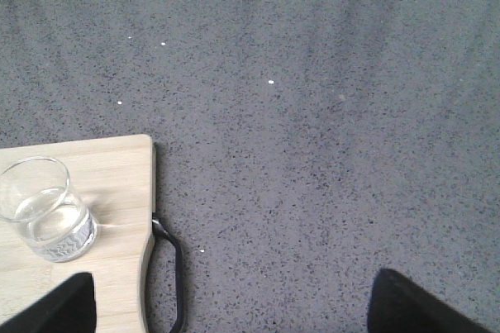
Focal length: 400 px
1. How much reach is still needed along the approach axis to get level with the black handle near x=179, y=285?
That'd be 13.9 centimeters.
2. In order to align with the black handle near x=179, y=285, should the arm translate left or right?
Left.
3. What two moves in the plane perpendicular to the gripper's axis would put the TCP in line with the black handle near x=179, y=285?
Shift 3.9 centimeters left and 8.9 centimeters down.
